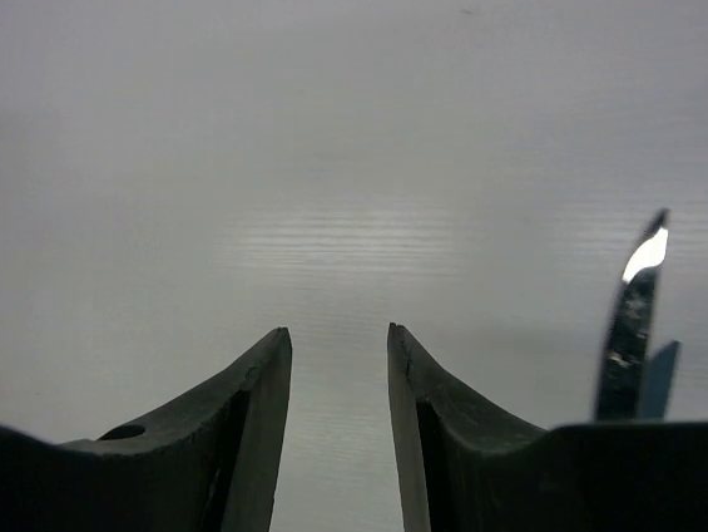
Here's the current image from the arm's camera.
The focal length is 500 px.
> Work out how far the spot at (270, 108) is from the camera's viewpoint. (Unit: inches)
10.5 in
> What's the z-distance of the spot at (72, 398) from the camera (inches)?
12.1 in
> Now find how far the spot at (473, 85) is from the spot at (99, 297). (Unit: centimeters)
24.4 cm
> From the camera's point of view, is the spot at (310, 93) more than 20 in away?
no
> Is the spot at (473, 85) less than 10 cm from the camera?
no
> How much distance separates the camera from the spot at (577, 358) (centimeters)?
22.4 cm
